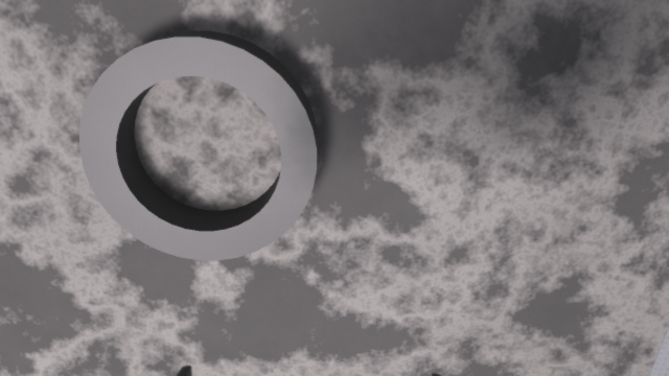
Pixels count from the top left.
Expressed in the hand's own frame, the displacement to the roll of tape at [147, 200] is 0.084 m to the left, 0.008 m up and 0.114 m forward.
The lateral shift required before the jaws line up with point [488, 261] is 0.094 m to the right.
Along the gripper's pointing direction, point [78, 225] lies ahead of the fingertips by 0.132 m.
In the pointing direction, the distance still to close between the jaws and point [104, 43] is 0.130 m.
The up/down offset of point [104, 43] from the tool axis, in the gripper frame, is 0.081 m up.
